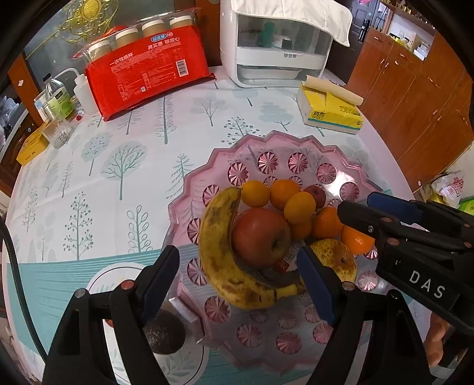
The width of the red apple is 6.3 cm.
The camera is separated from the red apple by 17.2 cm.
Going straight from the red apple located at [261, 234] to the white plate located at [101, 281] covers 23.6 cm.
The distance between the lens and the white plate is 19.1 cm.
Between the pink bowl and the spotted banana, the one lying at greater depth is the pink bowl.
